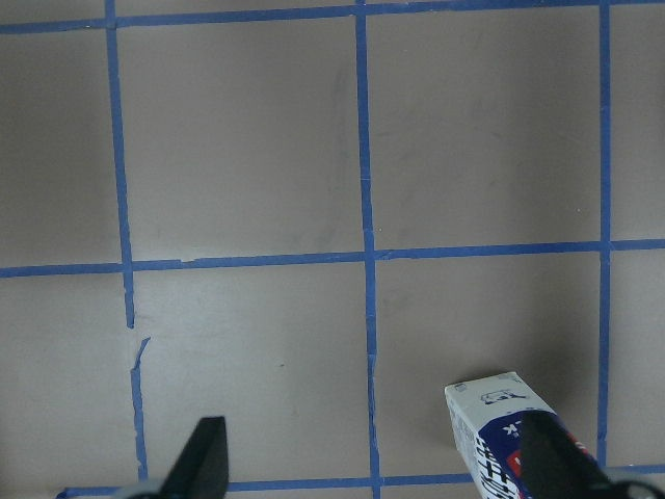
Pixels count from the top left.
Measured from the camera, pixel (639,109) is 472 millimetres away.
Measured from the camera, pixel (318,471) is 509 millimetres away.
Measured from the camera, pixel (238,56) is 469 millimetres away.
